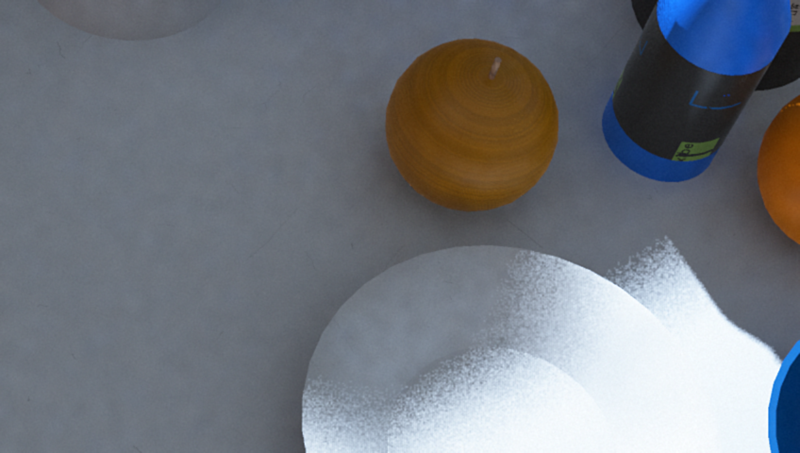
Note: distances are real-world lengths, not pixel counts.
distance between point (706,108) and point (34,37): 26.0 cm.
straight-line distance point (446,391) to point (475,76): 11.5 cm.
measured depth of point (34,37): 72.4 cm.
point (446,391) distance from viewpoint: 67.1 cm.
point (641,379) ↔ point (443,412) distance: 7.4 cm.
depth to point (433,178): 68.5 cm.
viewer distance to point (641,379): 68.0 cm.
